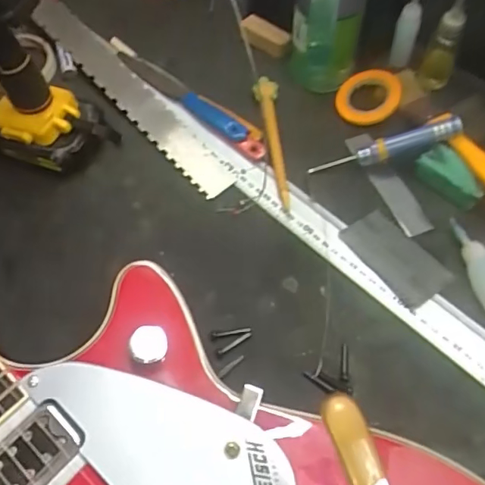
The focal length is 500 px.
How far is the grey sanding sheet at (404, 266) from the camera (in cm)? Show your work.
Edge pixels: (360, 219), (434, 295)
Actual size across the view ~ 8.8 cm
Size in the image = sqrt((434 - 360)**2 + (295 - 219)**2) = 106 px
Distance from the camera = focal length * actual size / size in the image = 500 * 8.8 / 106 = 41.5 cm
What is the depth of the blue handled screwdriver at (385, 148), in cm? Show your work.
Edge pixels: (309, 174), (462, 122)
Actual size across the view ~ 14.5 cm
Size in the image = sqrt((462 - 309)**2 + (174 - 122)**2) = 162 px
Distance from the camera = focal length * actual size / size in the image = 500 * 14.5 / 162 = 44.8 cm
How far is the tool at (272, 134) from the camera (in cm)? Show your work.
Edge pixels: (269, 79), (284, 211)
Actual size across the view ~ 12.6 cm
Size in the image = sqrt((284 - 269)**2 + (211 - 79)**2) = 133 px
Distance from the camera = focal length * actual size / size in the image = 500 * 12.6 / 133 = 47.4 cm
